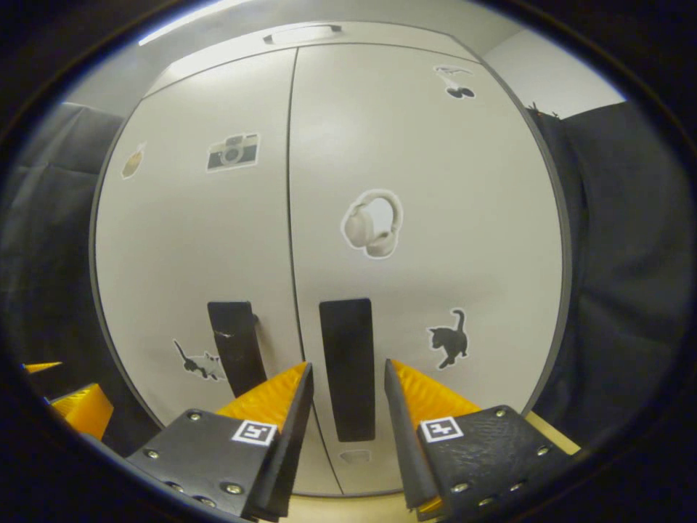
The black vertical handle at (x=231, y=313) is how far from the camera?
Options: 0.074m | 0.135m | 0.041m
0.135m

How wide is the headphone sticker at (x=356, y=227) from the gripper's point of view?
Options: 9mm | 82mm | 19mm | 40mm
40mm

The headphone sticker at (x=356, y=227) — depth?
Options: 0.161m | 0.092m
0.161m

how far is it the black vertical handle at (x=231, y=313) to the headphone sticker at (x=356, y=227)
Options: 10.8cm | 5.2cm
10.8cm

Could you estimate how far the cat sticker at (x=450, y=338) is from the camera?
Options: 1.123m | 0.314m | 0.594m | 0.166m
0.166m

